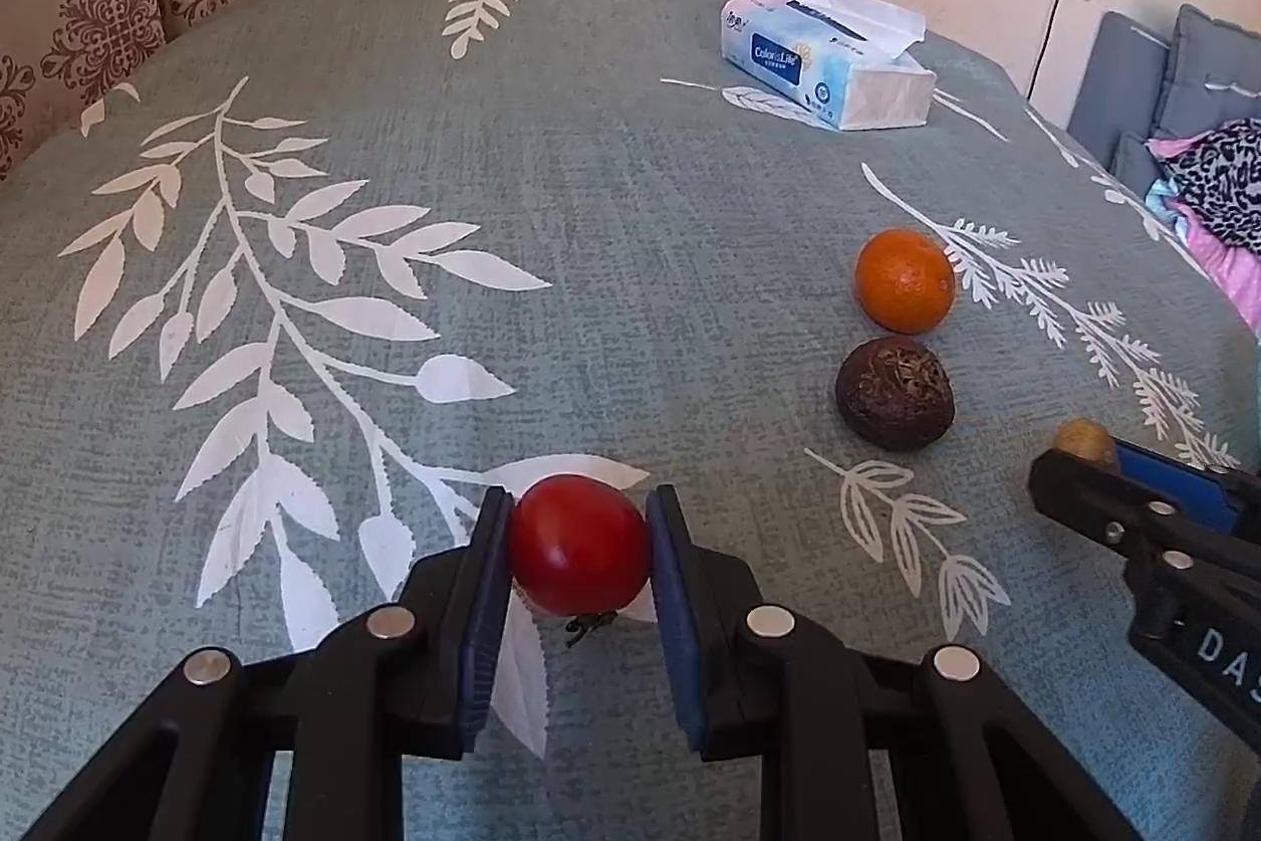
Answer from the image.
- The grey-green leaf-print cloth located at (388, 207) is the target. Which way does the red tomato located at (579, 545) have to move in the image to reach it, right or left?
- Left
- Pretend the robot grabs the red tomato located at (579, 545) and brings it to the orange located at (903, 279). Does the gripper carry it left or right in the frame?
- Right
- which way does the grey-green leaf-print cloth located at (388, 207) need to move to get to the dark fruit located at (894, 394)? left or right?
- Right
